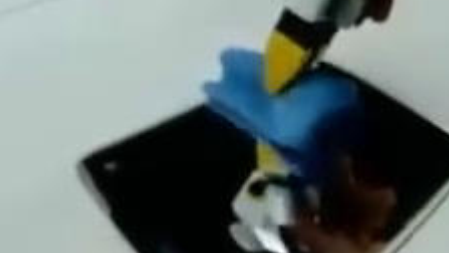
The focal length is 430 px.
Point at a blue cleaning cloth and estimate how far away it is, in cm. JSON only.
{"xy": [309, 123], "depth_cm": 25.8}
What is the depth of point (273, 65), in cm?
27.4
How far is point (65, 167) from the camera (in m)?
0.269
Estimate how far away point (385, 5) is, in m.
0.246
